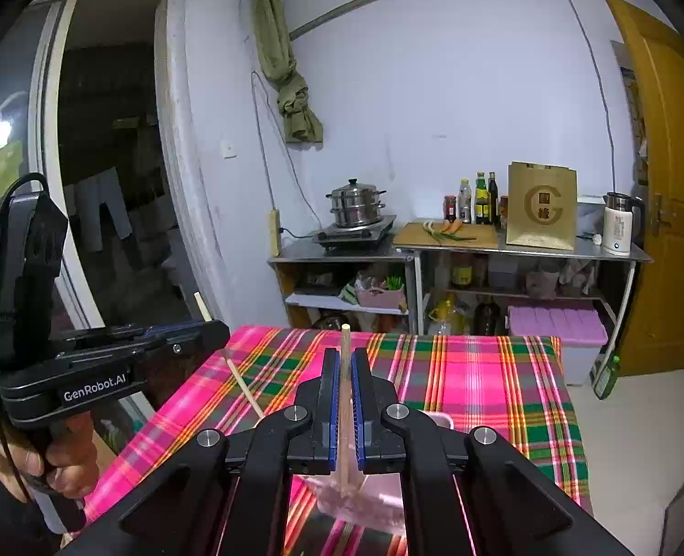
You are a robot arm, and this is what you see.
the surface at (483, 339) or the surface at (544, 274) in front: surface at (483, 339)
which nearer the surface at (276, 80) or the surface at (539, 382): surface at (539, 382)
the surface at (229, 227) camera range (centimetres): 119
